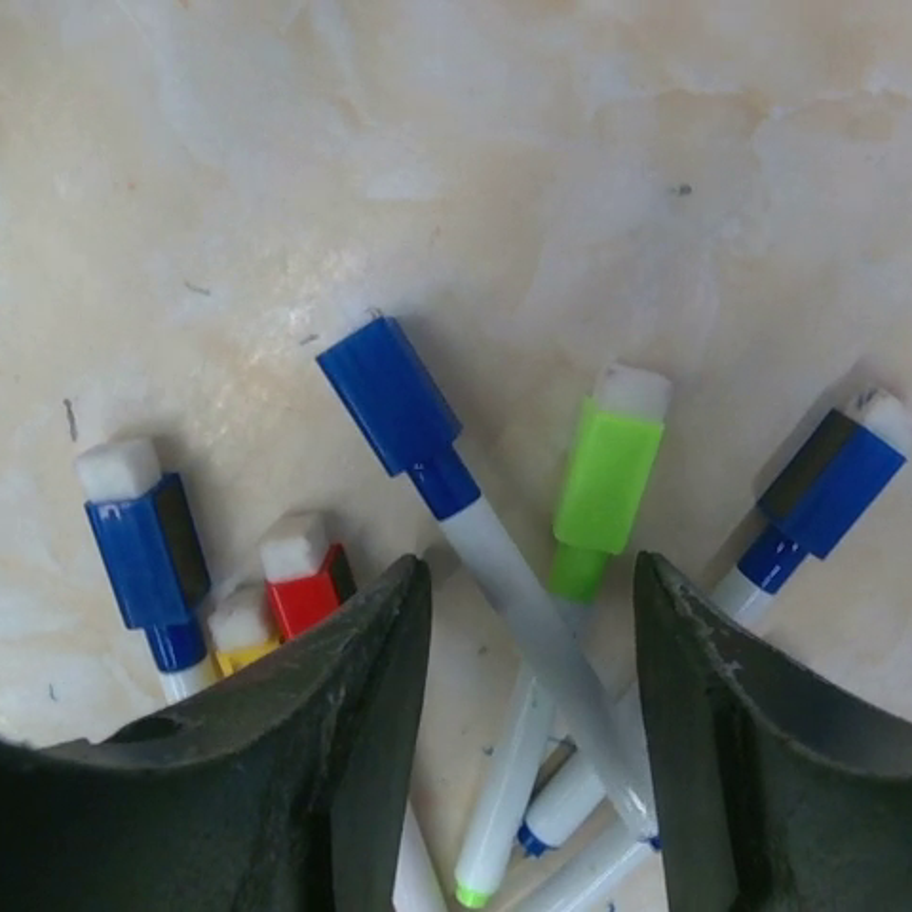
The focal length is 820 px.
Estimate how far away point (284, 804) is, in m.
0.06
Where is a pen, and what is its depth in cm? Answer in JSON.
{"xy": [622, 413], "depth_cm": 13.3}
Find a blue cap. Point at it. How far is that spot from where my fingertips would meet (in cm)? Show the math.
Where the fingertips would meet: at (531, 575), depth ≈ 14.9 cm
Blue cap: at (382, 380), depth ≈ 12.8 cm
Ahead = object depth - fingertip depth = 12.8 - 14.9 = -2.1 cm
Right of the fingertips ≈ -2.3 cm
Down from the fingertips ≈ -3.3 cm
Straight-line distance = √(ahead² + right² + down²) = √((-2.1)² + (-2.3)² + (-3.3)²) = 4.5 cm
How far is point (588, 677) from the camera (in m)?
0.15
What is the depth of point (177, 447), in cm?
14.3
